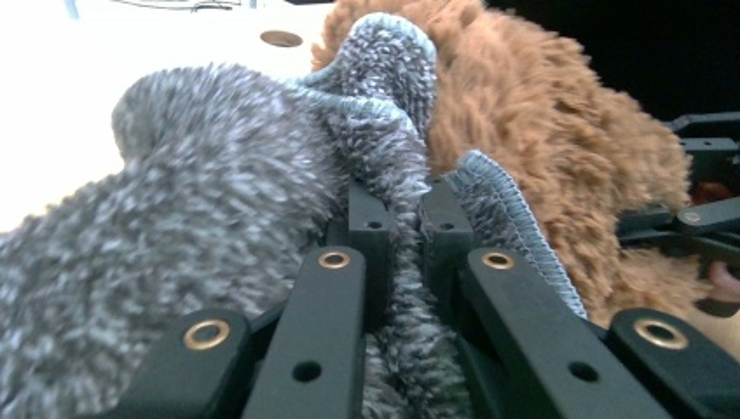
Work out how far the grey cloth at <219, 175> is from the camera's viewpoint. Depth: 8.7 cm.
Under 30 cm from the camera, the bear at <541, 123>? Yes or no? Yes
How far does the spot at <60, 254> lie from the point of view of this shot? Roughly 7.6 cm from the viewpoint.
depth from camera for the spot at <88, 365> It's about 6.9 cm away.
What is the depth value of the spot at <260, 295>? I'd estimate 8.6 cm.
